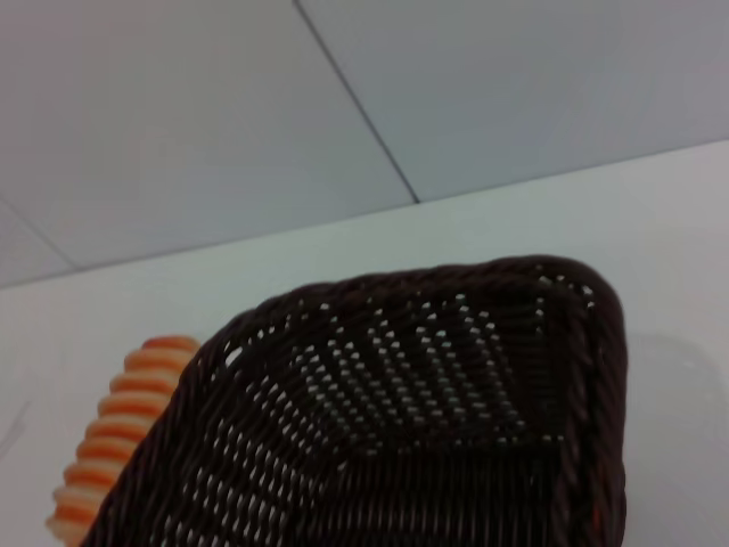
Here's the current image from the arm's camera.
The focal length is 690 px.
What's the distance to point (368, 153) from the camera position (cm)? Roughly is fine. Reply in plain English.

The estimated depth of point (368, 153) from the camera is 46 cm.

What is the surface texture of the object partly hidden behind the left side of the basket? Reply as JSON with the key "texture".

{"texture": "ridged"}

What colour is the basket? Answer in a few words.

Very dark brown

Is it the long bread near (114, 445) or the basket near (434, 410) that's closer to the camera? Reply in plain English.

Of the long bread near (114, 445) and the basket near (434, 410), the camera is closer to the basket.

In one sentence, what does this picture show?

A dark woven basket sits on a white surface in front of a pale panelled background, with a ridged orange and cream object beside it on the left.

